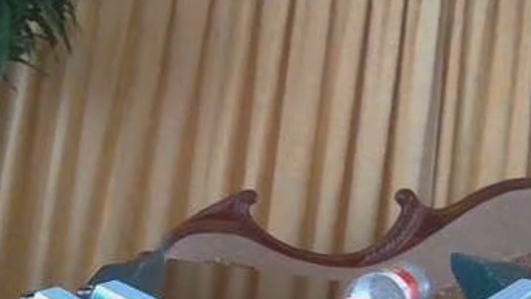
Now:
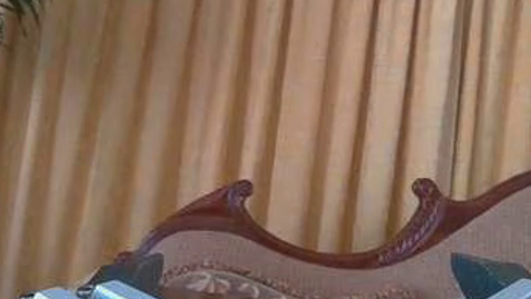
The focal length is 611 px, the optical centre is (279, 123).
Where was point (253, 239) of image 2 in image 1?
[256, 241]
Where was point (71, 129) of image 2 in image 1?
[94, 143]
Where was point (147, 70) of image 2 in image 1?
[162, 91]
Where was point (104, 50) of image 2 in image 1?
[123, 73]
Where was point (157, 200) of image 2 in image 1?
[170, 207]
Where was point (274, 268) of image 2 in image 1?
[275, 266]
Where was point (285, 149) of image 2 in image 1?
[284, 162]
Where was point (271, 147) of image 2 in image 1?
[272, 161]
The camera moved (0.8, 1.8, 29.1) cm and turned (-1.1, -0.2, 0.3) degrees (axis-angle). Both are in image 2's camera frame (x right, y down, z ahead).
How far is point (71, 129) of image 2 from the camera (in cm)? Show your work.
Match in image 1: (94, 143)
Lens distortion: small
Without the rotation = (94, 143) rotated by (1.1, 0.2, -0.3) degrees = (96, 132)
Disparity in x = 96 − 71 = 25 px
Pixels from centre = 96 − 279 = -183 px
Depth = (focal length × move right − pixels from centre × move ahead) / disparity = (611 × 0.8 − (-183) × 29.1) / 25 = (488.8 − (-5325.3)) / 25 = 5814.1 / 25 = 232.6 cm
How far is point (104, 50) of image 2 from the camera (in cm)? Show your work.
Match in image 1: (123, 73)
Lens distortion: small
Without the rotation = (123, 73) rotated by (1.1, 0.2, -0.3) degrees = (125, 62)
Disparity in x = 125 − 104 = 21 px
Pixels from centre = 125 − 279 = -154 px
Depth = (focal length × move right − pixels from centre × move ahead) / disparity = (611 × 0.8 − (-154) × 29.1) / 21 = (488.8 − (-4481.4)) / 21 = 4970.2 / 21 = 236.7 cm
